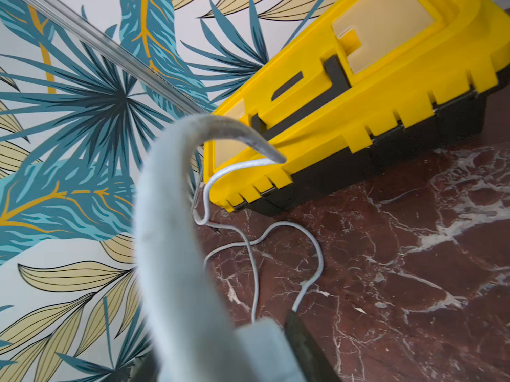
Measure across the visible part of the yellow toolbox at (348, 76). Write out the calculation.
Real size ≈ 21.0 cm
Edge pixels: (322, 14), (386, 166)
Apparent size = √((386 − 322)² + (166 − 14)²) = 165 px
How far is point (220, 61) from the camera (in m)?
0.575
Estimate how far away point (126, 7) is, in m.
0.501
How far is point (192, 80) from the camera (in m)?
0.664
